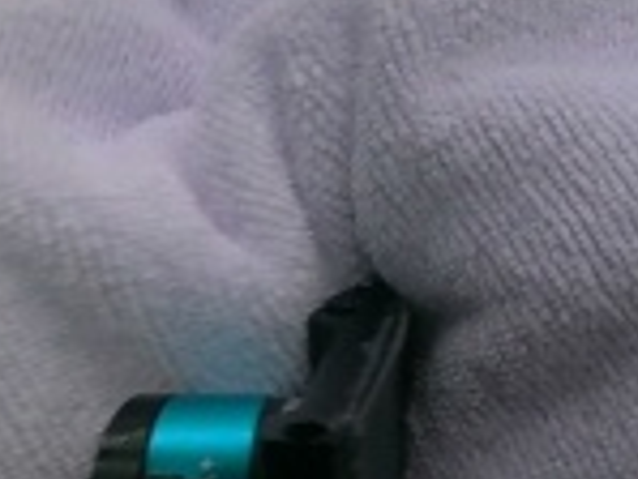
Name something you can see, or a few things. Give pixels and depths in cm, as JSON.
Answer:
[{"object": "lilac towel", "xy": [554, 190], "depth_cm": 8.4}]

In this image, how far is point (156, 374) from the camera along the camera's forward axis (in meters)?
0.099

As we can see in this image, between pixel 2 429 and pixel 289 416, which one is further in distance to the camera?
pixel 2 429

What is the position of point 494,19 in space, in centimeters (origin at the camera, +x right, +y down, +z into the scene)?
(1.8, -2.2, 9.5)

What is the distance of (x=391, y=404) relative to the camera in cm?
8.5

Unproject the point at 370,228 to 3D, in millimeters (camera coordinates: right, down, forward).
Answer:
(5, -1, 96)

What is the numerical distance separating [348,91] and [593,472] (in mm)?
46

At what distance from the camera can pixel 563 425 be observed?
0.086 meters

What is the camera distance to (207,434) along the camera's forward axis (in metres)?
0.083

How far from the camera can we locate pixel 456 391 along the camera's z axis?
0.090m

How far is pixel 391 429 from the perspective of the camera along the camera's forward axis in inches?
3.34

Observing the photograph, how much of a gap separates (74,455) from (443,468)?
37 mm

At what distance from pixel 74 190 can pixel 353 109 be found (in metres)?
0.030

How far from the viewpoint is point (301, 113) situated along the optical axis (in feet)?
0.335

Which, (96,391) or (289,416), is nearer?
(289,416)

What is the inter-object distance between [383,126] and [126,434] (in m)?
0.038

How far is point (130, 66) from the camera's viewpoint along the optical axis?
0.410 feet
